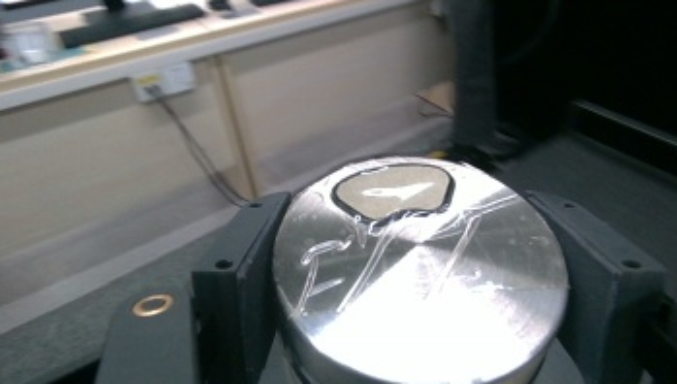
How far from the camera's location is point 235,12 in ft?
5.094

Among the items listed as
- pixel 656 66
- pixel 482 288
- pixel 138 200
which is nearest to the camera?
pixel 482 288

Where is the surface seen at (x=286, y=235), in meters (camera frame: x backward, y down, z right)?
(-0.090, 0.009, -0.011)

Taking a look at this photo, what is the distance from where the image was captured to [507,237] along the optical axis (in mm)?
85

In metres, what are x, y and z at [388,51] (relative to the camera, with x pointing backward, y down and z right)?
(-1.884, -0.632, 0.228)

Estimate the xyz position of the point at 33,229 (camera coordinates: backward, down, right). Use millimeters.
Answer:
(-1439, 125, -998)

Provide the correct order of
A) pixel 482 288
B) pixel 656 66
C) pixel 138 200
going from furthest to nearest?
1. pixel 138 200
2. pixel 656 66
3. pixel 482 288

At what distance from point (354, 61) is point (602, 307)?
1.831 metres

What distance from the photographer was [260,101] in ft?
5.492

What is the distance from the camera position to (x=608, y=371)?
0.074 meters

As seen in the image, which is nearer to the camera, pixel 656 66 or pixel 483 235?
pixel 483 235

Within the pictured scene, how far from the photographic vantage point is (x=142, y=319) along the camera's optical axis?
2.70 inches

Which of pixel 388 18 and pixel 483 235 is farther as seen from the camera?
pixel 388 18

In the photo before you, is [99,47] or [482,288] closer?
[482,288]

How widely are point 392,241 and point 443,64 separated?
2.205m

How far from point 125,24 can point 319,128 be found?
81.8cm

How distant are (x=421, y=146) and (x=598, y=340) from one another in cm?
218.2

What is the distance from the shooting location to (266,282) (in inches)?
3.42

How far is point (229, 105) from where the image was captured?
1.599m

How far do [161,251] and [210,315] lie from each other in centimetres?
175.0

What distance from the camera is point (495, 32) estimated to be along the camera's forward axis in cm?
168.9

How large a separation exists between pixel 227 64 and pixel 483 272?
1572 mm

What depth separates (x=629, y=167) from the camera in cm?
37.4
